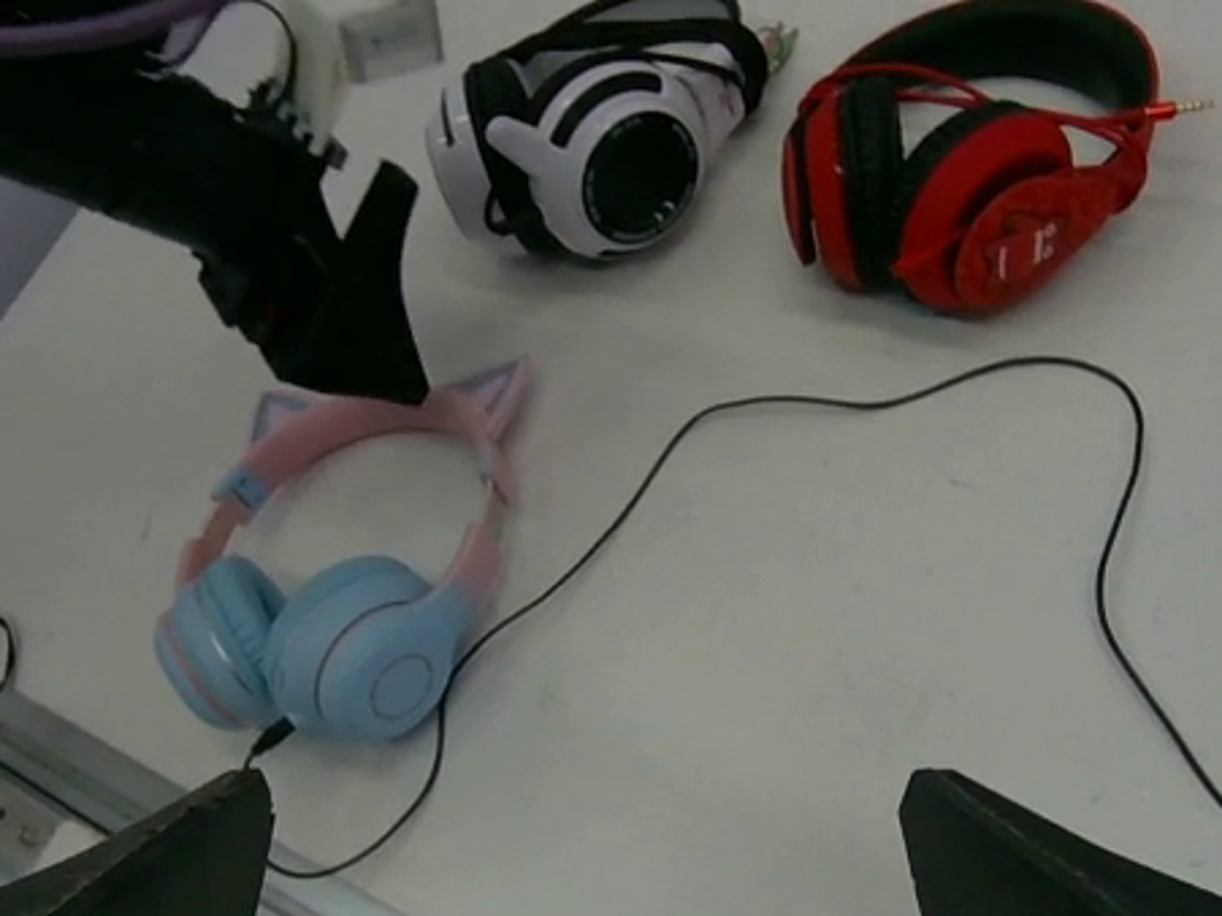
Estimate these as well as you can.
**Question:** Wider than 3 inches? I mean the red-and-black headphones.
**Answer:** Yes

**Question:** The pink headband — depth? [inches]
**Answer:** 21.4 inches

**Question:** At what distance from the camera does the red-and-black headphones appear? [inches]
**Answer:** 17.2 inches

